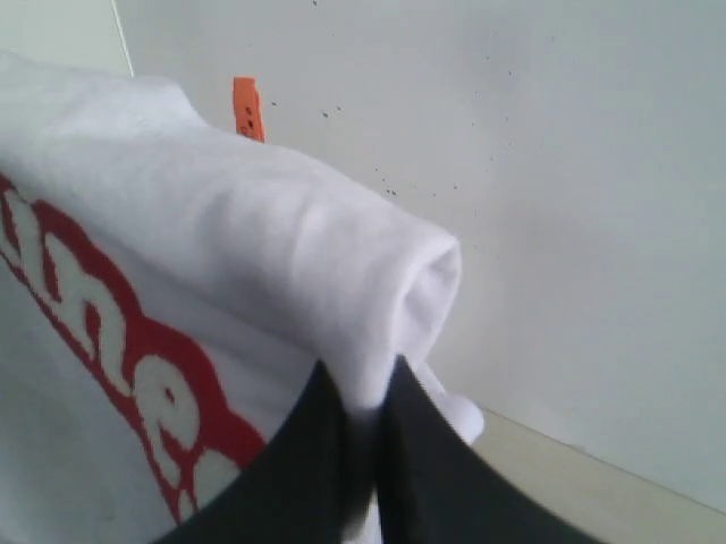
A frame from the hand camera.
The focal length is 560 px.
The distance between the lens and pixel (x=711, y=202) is 0.519 m.
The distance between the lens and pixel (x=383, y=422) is 0.089 m.
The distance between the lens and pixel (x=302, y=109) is 0.758 m.
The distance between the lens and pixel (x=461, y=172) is 0.664 m.
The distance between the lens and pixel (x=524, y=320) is 0.706 m.
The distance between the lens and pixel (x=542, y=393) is 0.748 m.
